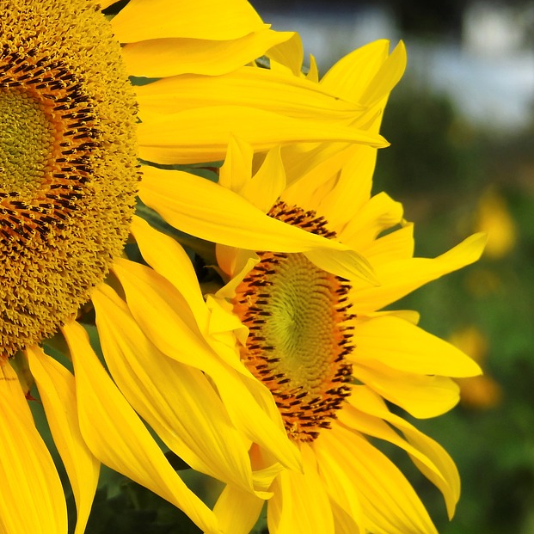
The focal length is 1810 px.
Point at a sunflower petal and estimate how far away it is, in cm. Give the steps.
Position in the image: (409, 348)
Opposite edges: (354, 333), (481, 369)
Size in pixels = sqrt((481 - 354)**2 + (369 - 333)**2) = 132 px
Physical size ~ 5.5 cm
Distance from the camera = focal length * physical size / size in pixels = 1810 * 5.5 / 132 = 75.4 cm
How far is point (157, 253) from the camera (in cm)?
68.4
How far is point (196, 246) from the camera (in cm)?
69.9
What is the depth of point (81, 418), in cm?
66.4
